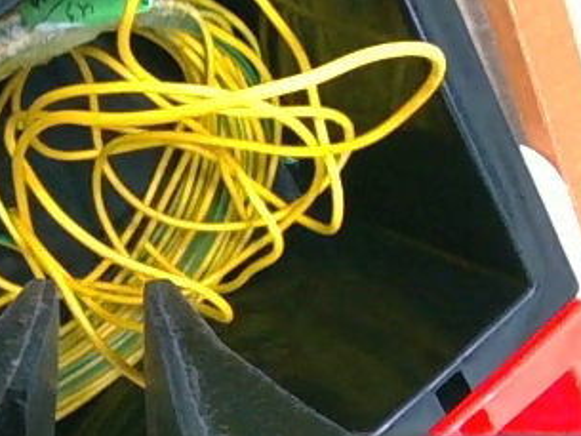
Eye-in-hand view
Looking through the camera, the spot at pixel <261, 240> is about 21 centimeters away.
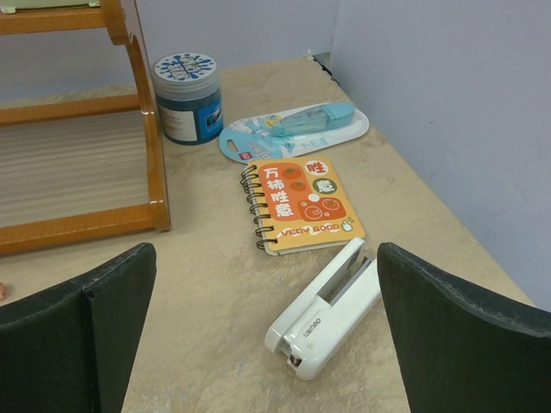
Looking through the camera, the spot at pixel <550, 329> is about 7 centimeters away.
